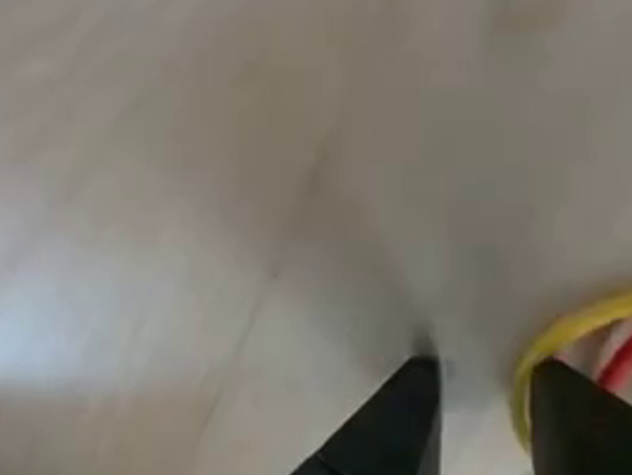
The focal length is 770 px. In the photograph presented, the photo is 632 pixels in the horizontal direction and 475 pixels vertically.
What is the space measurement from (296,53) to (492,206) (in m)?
0.03

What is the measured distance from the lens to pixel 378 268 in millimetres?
90

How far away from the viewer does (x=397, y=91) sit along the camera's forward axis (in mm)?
80

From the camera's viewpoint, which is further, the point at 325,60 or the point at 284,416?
the point at 284,416

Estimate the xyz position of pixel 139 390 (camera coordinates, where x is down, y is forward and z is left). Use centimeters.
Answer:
(1.9, 10.0, 2.2)

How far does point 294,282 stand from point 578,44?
0.04 meters

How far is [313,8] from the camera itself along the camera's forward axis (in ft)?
0.25

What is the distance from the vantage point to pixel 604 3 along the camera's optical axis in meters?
0.07

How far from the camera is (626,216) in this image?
0.08 metres

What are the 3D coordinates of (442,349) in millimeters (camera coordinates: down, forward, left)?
(14, 94, -16)

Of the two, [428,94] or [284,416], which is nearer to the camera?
[428,94]

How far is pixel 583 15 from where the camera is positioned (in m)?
0.07

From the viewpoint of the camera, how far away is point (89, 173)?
0.09 metres

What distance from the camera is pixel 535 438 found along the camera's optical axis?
96mm

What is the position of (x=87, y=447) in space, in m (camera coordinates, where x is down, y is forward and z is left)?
(0.028, 0.105, 0.030)

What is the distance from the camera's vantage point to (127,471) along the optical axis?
10.7cm

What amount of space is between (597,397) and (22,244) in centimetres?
6.8

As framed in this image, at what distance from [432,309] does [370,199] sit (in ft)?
0.05

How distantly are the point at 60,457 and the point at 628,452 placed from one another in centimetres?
7.3

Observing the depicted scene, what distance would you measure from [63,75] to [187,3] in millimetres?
15
